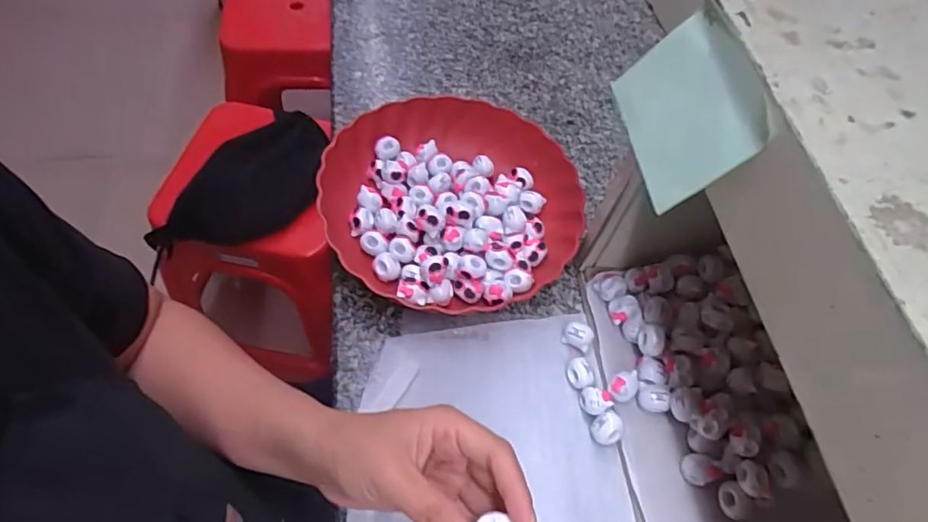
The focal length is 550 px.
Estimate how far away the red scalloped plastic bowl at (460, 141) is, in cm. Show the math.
Edge pixels: (316, 201), (584, 201)
Actual size ≈ 25.4 cm
Size in pixels = 584 − 316 = 268 px
Distance = focal length × actual size / size in pixels = 550 × 25.4 / 268 = 52.1 cm
